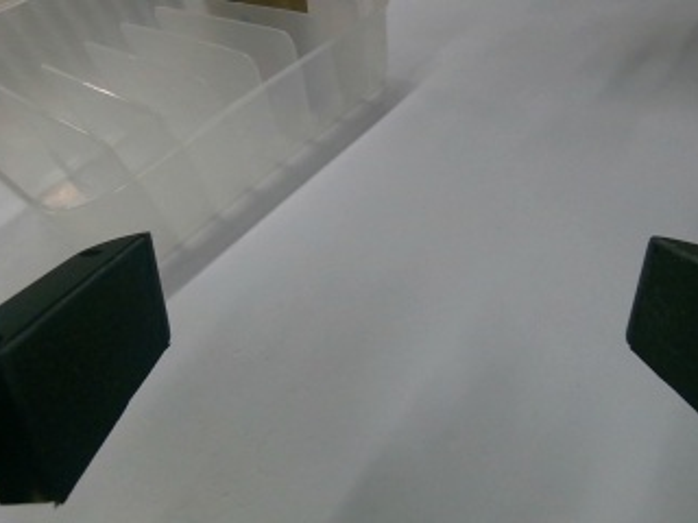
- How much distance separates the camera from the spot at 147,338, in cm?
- The depth is 8.6 cm.
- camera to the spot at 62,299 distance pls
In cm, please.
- It's roughly 6.8 cm from the lens.
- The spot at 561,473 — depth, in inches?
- Roughly 5.6 in from the viewpoint.
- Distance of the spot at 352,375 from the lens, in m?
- The camera is 0.177 m from the spot at 352,375.
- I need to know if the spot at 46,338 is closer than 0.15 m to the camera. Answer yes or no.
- yes
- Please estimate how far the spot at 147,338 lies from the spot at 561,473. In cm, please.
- Approximately 12.7 cm.
